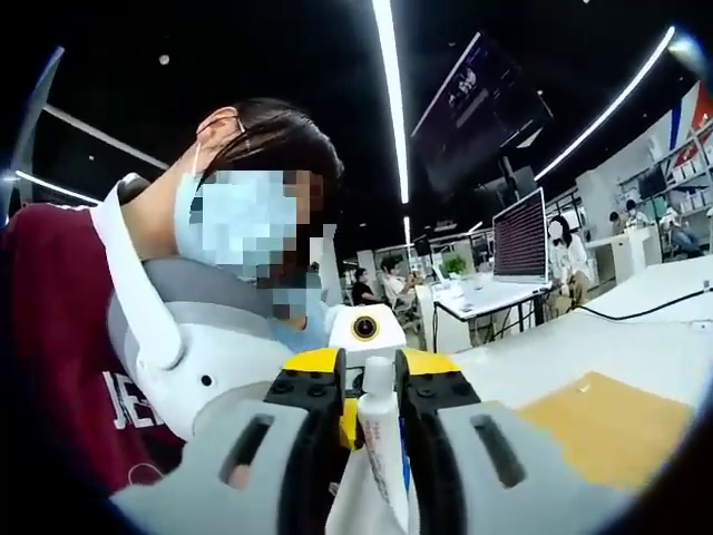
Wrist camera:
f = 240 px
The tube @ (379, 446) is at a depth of 3 inches.
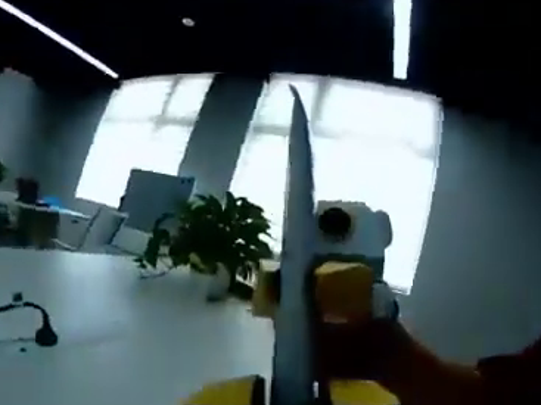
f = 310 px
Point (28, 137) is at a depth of 136 inches.
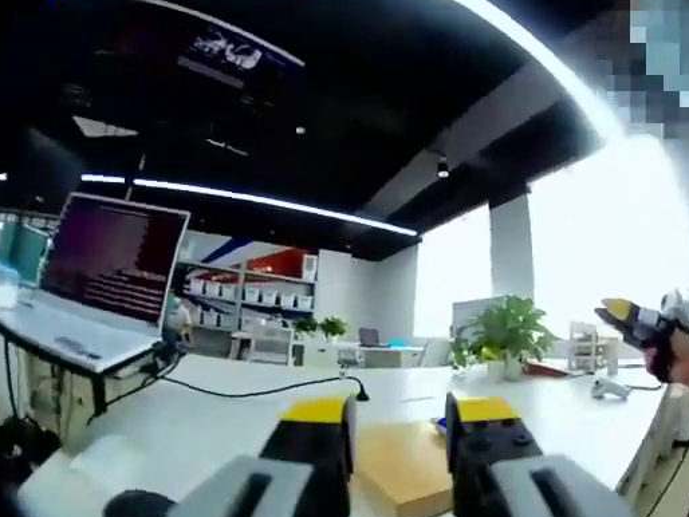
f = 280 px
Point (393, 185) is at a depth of 157 inches.
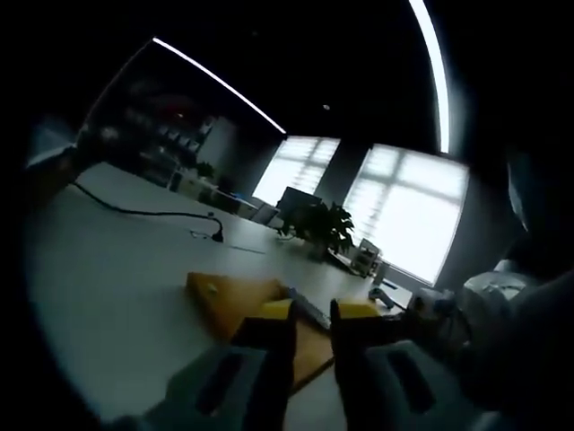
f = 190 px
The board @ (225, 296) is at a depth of 10 inches.
